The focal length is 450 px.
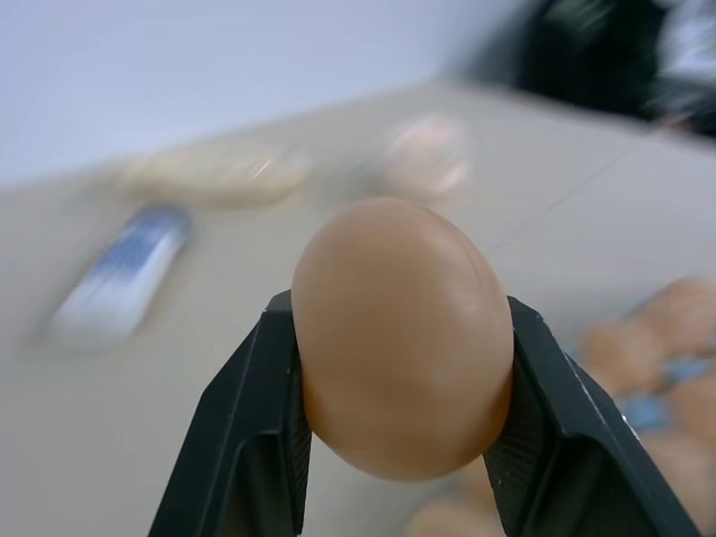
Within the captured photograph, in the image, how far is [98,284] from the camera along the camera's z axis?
0.30m

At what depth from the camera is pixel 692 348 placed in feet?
0.79

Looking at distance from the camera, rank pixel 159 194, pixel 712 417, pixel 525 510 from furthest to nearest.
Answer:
pixel 159 194
pixel 712 417
pixel 525 510

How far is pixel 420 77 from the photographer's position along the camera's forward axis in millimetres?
812

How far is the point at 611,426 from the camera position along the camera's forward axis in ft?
0.20

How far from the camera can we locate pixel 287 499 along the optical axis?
0.07 meters

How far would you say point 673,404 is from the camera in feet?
0.68

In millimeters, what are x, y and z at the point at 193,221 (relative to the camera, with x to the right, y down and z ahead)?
(-152, -44, 408)

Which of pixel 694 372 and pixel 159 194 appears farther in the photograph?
pixel 159 194

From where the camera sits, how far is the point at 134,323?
29.6cm

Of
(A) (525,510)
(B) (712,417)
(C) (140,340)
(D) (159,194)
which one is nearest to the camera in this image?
(A) (525,510)

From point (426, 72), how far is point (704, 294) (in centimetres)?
66.3

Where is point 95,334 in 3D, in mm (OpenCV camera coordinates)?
(-171, 43, 286)

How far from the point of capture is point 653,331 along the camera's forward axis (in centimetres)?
25.8

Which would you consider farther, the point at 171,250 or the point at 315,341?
the point at 171,250

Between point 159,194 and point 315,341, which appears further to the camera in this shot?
point 159,194

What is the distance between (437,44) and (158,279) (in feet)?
2.31

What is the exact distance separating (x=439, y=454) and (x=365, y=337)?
0.02 m

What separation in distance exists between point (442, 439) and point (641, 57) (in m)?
1.05

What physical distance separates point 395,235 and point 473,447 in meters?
0.04

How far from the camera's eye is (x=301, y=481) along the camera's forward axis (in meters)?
0.07

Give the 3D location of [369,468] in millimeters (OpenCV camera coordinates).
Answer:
(2, 32, 70)

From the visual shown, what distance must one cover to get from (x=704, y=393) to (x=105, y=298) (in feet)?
1.13
